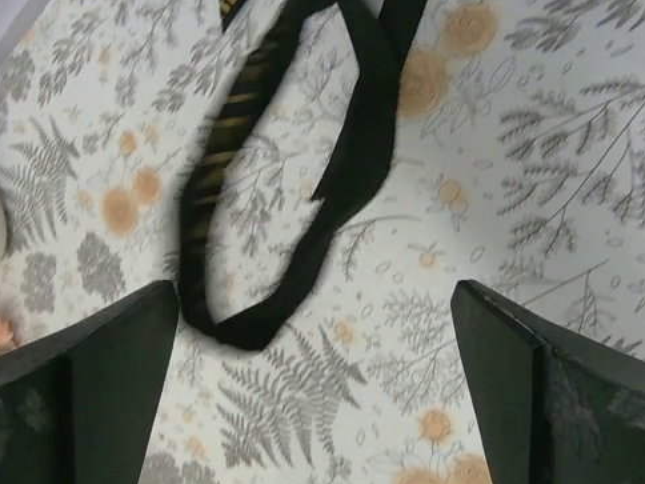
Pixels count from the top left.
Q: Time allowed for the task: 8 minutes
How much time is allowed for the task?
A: The time allowed is 8 minutes.
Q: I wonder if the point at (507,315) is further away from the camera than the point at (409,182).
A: No
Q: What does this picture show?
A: A dark, ribbon-like strip of fabric with some gold stripes lies in a loop on a surface printed with leaves and flowers.
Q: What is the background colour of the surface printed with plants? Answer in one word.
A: White
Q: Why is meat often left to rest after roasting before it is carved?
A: Resting helps the meat keep its juices when it is cut.
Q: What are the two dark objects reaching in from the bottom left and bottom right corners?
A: They are the fingers of a gripper.
